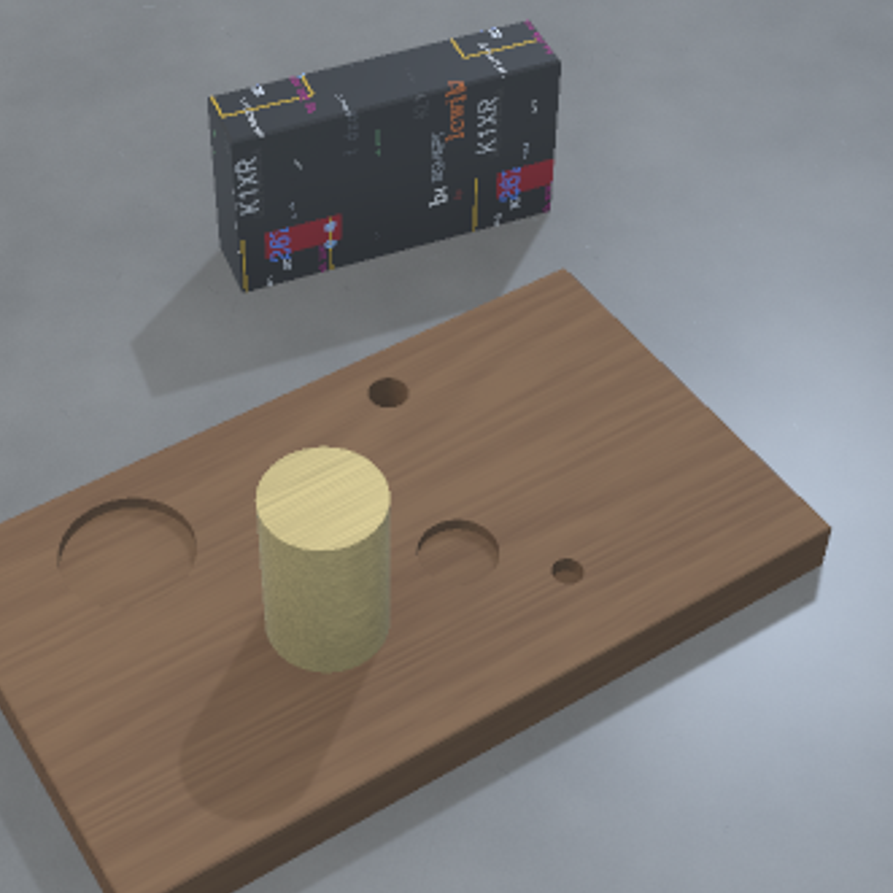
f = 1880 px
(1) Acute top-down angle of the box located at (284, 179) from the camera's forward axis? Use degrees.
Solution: 66
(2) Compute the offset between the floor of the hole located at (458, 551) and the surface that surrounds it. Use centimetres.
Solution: 0.4
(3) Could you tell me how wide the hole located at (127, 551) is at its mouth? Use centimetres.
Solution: 3.4
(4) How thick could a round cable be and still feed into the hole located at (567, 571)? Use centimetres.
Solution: 0.8
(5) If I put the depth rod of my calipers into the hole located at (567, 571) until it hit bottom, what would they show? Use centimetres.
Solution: 0.5
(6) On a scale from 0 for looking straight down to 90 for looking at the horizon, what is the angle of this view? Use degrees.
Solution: 41
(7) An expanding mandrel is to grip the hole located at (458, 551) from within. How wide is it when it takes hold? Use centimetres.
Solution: 2.0
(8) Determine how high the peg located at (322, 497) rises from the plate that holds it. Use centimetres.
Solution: 4.5
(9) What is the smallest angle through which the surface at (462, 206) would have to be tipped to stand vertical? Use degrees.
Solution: 0
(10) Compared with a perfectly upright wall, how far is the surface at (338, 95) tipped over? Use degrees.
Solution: 90
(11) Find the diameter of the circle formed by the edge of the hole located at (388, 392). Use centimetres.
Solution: 1.1
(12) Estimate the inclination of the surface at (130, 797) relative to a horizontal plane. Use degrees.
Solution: 0
